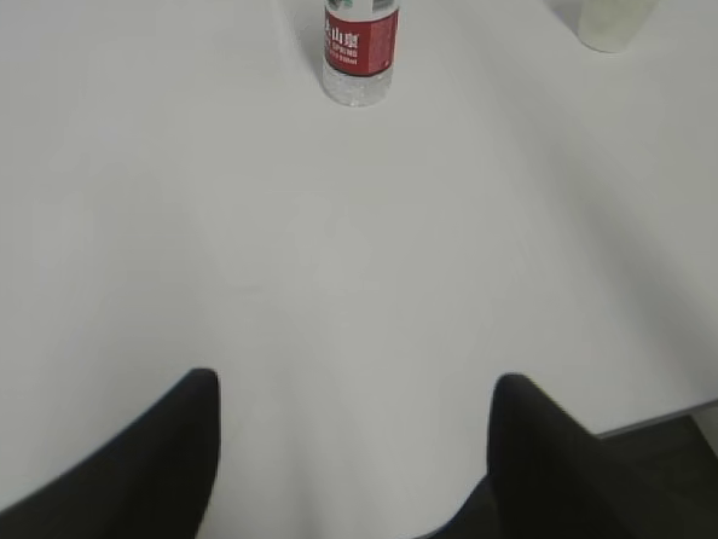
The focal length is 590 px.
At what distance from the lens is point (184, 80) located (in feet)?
1.509

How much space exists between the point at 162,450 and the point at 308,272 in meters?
0.272

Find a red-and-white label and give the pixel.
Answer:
[360, 33]

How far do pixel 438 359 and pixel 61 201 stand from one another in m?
0.259

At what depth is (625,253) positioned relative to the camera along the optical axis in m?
0.370

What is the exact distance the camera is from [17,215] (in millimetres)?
373

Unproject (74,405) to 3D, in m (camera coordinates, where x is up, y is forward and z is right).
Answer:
(-0.068, 0.302, -0.143)

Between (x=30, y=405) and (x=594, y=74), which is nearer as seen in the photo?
(x=30, y=405)

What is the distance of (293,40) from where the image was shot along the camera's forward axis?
49.7 cm

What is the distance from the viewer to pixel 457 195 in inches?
15.57

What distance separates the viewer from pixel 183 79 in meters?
0.461

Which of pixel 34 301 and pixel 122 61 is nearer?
pixel 34 301

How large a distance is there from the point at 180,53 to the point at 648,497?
489 mm

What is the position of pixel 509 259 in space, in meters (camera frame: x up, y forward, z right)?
(0.006, 0.365, 0.092)

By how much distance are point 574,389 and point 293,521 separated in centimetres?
15.7

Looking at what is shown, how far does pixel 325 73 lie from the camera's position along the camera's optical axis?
1.445ft

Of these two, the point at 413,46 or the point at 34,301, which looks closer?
the point at 34,301

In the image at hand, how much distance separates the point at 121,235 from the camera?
36.7 cm
